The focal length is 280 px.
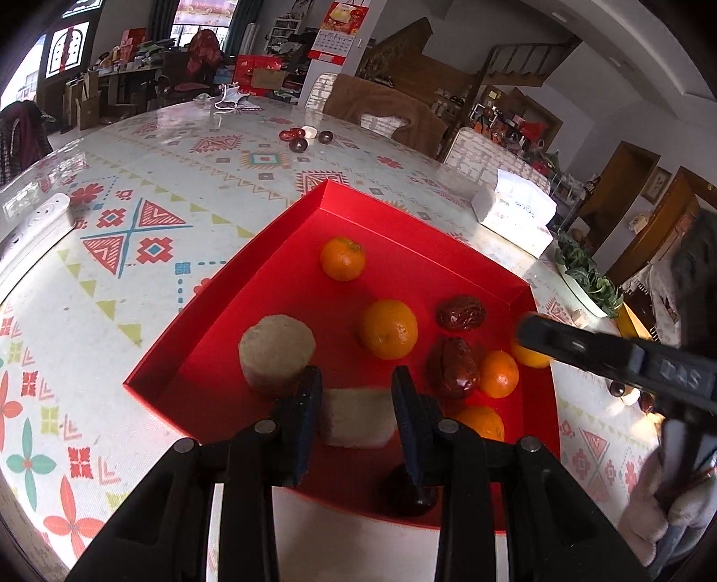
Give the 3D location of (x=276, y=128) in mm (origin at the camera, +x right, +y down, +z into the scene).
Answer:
(-148, -319, 419)

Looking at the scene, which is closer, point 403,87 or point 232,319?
point 232,319

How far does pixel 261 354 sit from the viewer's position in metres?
0.114

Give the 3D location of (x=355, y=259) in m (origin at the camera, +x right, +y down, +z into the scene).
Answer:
(-0.001, -0.029, 0.189)

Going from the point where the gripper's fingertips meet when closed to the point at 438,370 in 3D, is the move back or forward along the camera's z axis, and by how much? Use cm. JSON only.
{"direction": "forward", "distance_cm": 4.9}

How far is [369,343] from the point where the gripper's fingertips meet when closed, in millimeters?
28

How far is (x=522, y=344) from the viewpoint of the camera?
13.1 cm

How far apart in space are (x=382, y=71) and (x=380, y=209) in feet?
13.059

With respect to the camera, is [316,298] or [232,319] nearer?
[232,319]

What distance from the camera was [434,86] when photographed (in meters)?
2.824

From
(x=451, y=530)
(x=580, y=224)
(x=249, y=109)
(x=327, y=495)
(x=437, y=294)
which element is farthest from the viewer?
(x=580, y=224)

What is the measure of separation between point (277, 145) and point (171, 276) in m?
0.297

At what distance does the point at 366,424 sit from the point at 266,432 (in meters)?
0.053

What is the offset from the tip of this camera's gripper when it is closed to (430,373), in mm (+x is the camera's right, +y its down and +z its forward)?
(49, 13, 45)

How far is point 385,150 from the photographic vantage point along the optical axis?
0.510 meters

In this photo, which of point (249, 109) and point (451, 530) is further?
point (249, 109)

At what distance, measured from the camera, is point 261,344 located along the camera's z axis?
11.6 cm

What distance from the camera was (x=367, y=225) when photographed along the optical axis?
10.26 inches

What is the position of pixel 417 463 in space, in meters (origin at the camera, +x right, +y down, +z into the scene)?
(0.017, 0.046, 0.067)

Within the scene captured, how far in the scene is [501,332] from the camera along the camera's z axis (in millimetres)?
234

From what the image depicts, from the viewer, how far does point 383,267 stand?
9.15 inches

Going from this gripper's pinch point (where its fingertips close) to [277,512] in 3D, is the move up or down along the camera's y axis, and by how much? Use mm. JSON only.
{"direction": "down", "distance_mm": 62}

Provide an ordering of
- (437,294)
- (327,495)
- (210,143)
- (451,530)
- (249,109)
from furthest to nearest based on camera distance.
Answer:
(249,109) > (210,143) > (437,294) > (327,495) > (451,530)

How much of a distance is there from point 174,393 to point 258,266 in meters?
0.102

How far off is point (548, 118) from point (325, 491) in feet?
17.197

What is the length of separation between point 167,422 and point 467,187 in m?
0.644

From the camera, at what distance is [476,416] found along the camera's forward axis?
12.9 centimetres
